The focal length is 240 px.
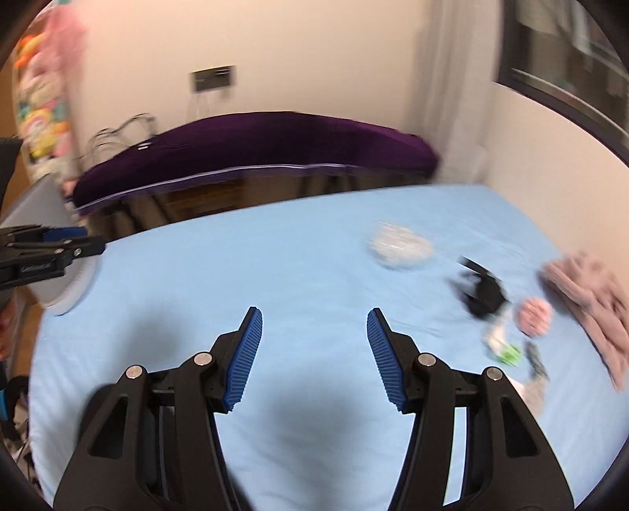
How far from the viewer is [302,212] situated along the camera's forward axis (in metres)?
0.623

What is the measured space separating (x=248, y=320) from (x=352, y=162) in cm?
83.1

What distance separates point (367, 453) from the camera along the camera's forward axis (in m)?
0.241

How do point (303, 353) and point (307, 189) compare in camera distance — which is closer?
point (303, 353)

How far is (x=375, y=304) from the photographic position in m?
0.424

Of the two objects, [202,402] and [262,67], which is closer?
[202,402]

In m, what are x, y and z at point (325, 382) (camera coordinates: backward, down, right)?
(-0.322, 0.194, 0.016)

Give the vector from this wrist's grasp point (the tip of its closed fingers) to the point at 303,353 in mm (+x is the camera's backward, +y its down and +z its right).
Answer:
(-228, 123, -19)

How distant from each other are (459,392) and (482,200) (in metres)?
0.955

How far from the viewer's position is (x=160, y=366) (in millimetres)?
312

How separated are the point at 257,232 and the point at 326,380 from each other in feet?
1.210

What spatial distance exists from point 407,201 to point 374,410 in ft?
1.942

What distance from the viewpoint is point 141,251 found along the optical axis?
1.646ft

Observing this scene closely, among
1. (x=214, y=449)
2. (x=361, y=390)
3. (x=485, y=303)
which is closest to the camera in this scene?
(x=214, y=449)

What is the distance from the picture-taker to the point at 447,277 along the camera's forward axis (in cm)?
47.5

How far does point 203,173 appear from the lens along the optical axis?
0.703 metres

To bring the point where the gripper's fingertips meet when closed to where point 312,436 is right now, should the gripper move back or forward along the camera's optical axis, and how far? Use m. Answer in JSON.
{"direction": "forward", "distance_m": 0.133}

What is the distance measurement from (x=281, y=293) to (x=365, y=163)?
2.059 feet

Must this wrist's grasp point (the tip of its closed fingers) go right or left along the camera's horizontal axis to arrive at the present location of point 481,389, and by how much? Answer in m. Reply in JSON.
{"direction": "right", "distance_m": 0.057}

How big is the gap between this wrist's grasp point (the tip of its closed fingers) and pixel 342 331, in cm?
27.8

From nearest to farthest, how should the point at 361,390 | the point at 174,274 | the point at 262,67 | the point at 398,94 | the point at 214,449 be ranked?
the point at 214,449
the point at 361,390
the point at 174,274
the point at 262,67
the point at 398,94

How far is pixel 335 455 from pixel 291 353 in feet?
0.577

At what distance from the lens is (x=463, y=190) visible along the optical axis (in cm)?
79.7

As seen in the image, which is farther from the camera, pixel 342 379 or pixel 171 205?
pixel 171 205

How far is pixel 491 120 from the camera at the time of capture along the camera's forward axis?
741mm

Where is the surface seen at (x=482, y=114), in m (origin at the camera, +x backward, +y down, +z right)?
(-0.701, -0.576, 0.698)

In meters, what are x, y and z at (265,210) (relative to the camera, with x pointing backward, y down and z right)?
(-0.628, -0.112, -0.130)
